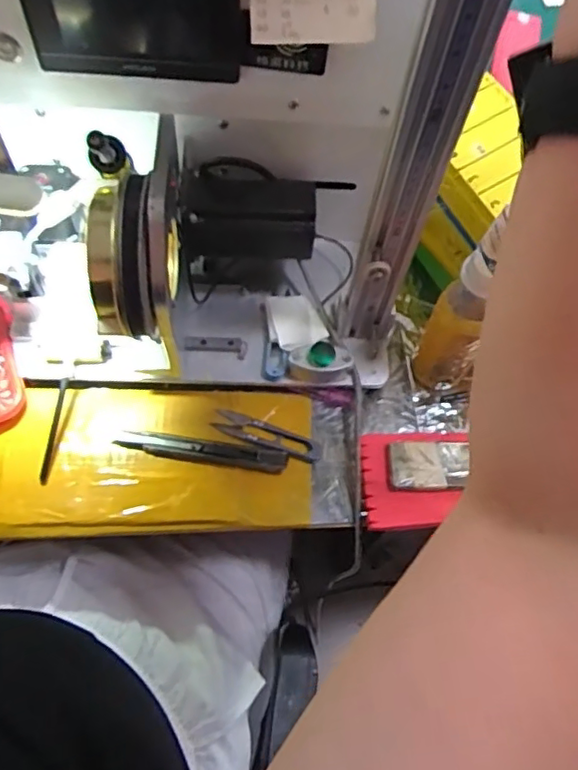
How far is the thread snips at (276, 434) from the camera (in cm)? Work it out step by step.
Opposite edges: (213, 422), (318, 458)
Physical size ≈ 9.9 cm
Size in pixels = sqrt((318 - 213)^2 + (458 - 422)^2) = 111 px
Focal length ≈ 600 px
Distance = focal length * physical size / size in pixels = 600 * 9.9 / 111 = 53.5 cm
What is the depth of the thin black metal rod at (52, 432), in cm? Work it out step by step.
Opposite edges: (66, 378), (42, 485)
Physical size ≈ 9.6 cm
Size in pixels = sqrt((66 - 42)^2 + (485 - 378)^2) = 110 px
Distance = focal length * physical size / size in pixels = 600 * 9.6 / 110 = 52.4 cm
